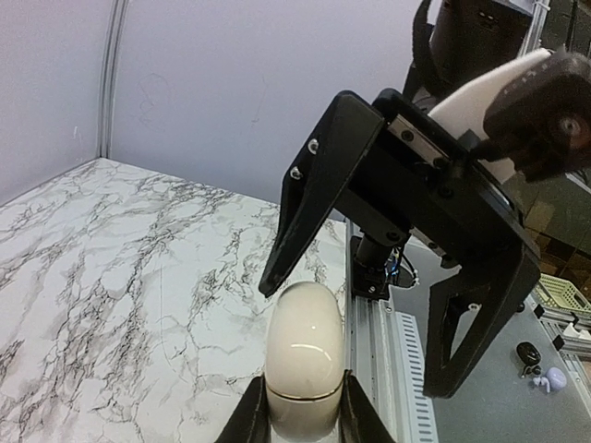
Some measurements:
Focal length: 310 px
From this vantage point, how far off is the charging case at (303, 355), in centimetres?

The distance from the camera to the charging case at (303, 355) is 7.6 cm.

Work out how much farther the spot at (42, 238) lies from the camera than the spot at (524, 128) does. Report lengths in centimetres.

The additional distance from the camera to the spot at (42, 238), beyond the spot at (524, 128), is 32.4 cm.

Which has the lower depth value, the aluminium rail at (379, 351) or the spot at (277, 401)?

Of the aluminium rail at (379, 351) and the spot at (277, 401), the one in front from the camera's view is the spot at (277, 401).

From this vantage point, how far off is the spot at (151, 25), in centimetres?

Relative to the camera, the spot at (151, 25) sits at a depth of 62.6 cm.

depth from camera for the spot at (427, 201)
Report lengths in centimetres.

Looking through the camera, the spot at (427, 201) is about 14.9 cm away.

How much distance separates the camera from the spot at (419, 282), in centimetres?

From where the picture was taken, the spot at (419, 282) is about 59.5 cm away.

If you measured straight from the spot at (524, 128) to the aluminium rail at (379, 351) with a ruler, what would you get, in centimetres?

The estimated distance from the aluminium rail at (379, 351) to the spot at (524, 128) is 38.8 cm.

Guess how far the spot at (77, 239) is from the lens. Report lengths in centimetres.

The estimated depth of the spot at (77, 239) from the camera is 43.7 cm.

